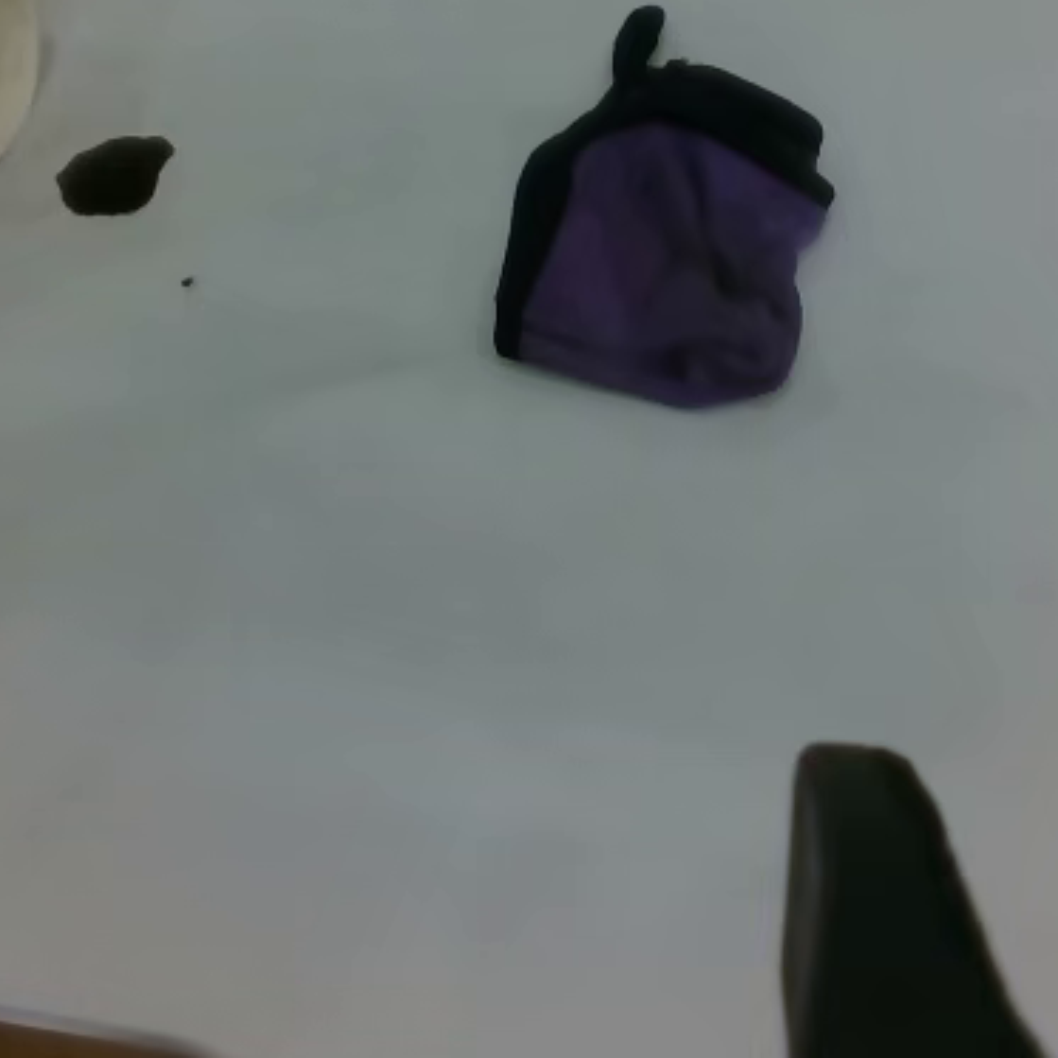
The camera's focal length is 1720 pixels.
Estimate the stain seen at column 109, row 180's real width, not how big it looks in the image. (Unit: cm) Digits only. 3.7
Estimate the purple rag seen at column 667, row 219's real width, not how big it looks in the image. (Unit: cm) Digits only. 9.9
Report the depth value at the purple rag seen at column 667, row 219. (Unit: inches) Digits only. 22.4
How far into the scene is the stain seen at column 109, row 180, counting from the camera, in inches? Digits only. 24.2
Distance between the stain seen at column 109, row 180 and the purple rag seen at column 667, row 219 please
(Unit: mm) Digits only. 200
